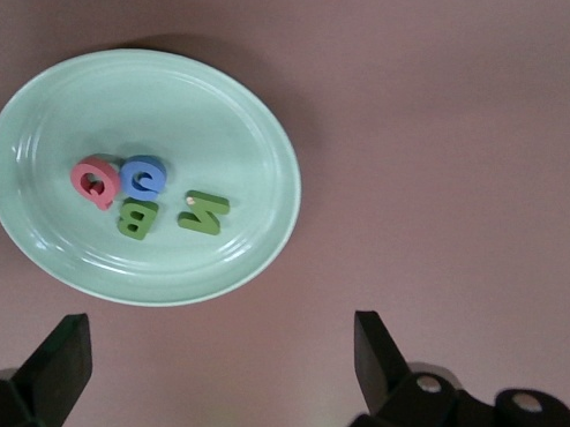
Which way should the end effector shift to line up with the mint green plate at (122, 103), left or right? left
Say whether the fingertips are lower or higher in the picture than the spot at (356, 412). higher
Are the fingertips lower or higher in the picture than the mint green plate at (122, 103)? lower
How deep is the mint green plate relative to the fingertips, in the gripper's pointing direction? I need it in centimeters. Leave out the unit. 12.1
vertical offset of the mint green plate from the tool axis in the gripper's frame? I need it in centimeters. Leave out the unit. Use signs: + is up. 7.9
